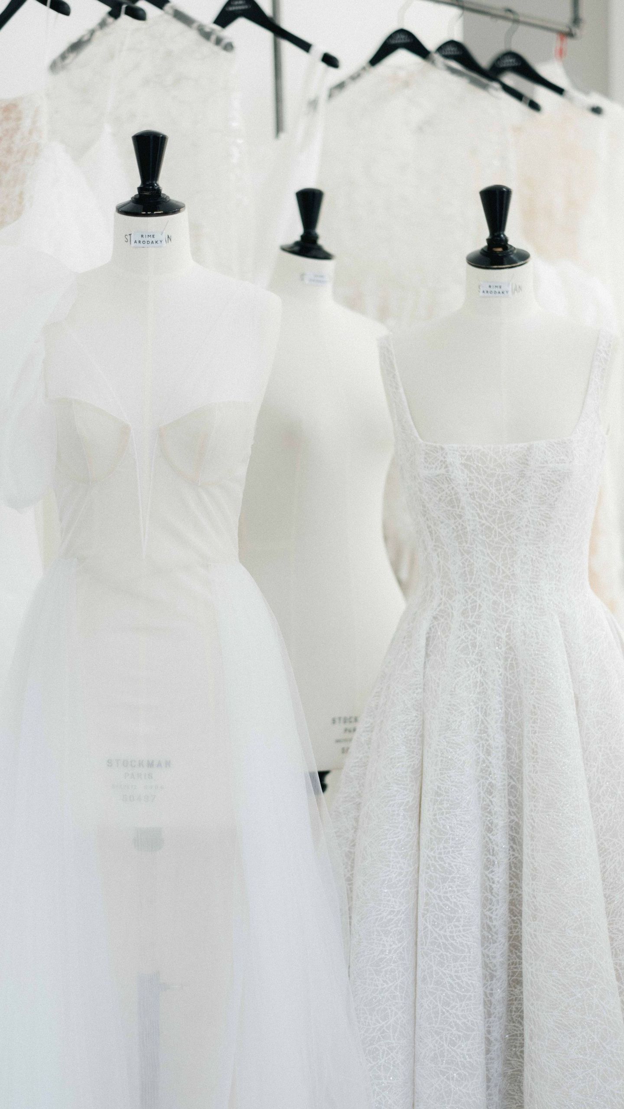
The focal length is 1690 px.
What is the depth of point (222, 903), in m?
2.091
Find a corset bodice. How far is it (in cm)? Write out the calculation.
Pixel: (157, 435)
Edges: (105, 577), (212, 275)
Apparent span = √((212 − 105)² + (577 − 275)²) = 320 px
Physical span ≈ 40.9 cm
Distance = focal length × physical span ÷ apparent span = 1690 × 40.9 ÷ 320 = 216.0 cm
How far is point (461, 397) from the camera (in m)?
2.327
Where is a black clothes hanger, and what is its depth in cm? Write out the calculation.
Pixel: (528, 73)
Edges: (494, 58), (602, 110)
Apparent span = √((602 − 494)² + (110 − 58)²) = 120 px
Physical span ≈ 21.8 cm
Distance = focal length × physical span ÷ apparent span = 1690 × 21.8 ÷ 120 = 307.0 cm
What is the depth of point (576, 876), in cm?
216.7
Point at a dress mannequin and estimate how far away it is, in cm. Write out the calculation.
Pixel: (324, 496)
Edges: (311, 190), (333, 766)
Apparent span = √((333 − 311)² + (766 − 190)²) = 576 px
Physical span ≈ 87.0 cm
Distance = focal length × physical span ÷ apparent span = 1690 × 87.0 ÷ 576 = 255.3 cm
